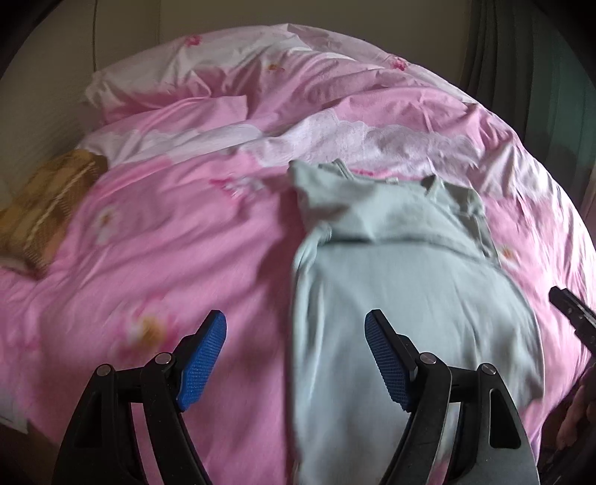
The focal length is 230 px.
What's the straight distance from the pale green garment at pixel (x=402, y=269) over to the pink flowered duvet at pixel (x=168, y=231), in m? That's roughly 0.225 metres.
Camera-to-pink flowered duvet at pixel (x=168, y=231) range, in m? I'd estimate 0.199 metres.
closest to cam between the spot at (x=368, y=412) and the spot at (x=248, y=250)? The spot at (x=368, y=412) is nearer.
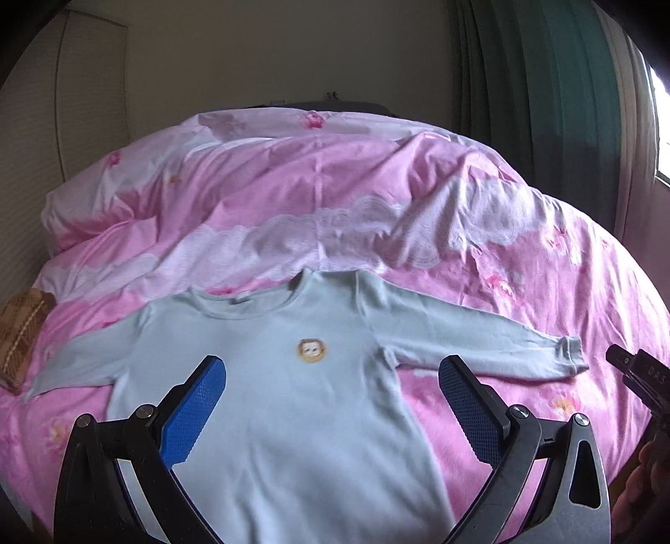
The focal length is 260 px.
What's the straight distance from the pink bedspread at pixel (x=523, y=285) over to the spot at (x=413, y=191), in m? That's roughly 0.237 metres.
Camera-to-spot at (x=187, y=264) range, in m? I'd estimate 0.382 metres.
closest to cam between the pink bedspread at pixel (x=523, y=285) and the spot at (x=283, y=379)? The spot at (x=283, y=379) is nearer.
